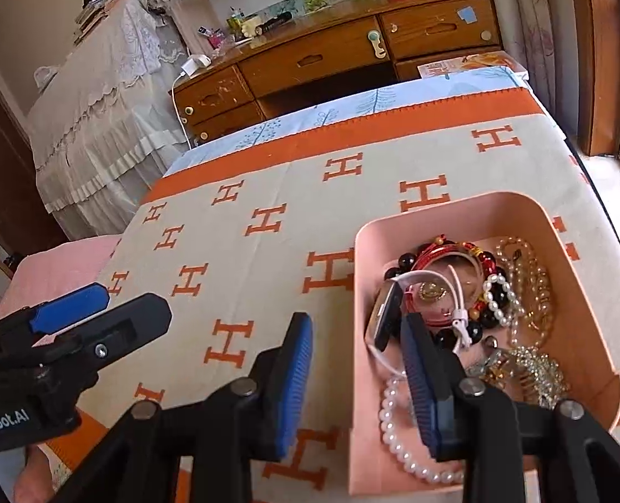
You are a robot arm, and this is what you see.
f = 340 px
I need to know: is the spot at [172, 473] over 4.5 centimeters from the camera?
Options: Yes | No
Yes
what's the real distance the spot at [197, 345] to the spot at [172, 473]
Options: 45.5 centimeters | 24.5 centimeters
24.5 centimeters
Estimate how far from the lens the spot at [201, 80] is.
Options: 64.7 centimeters | 108.4 centimeters
108.4 centimeters
farther from camera: the spot at [411, 277] than the spot at [219, 18]?
Options: No | Yes
No
Could you check if the spot at [197, 345] is closer to the camera than 12 centimeters?
Options: Yes | No
No
Tell me which of the spot at [237, 302] and the spot at [419, 126] sits nearer to the lens.
Options: the spot at [237, 302] | the spot at [419, 126]
the spot at [237, 302]
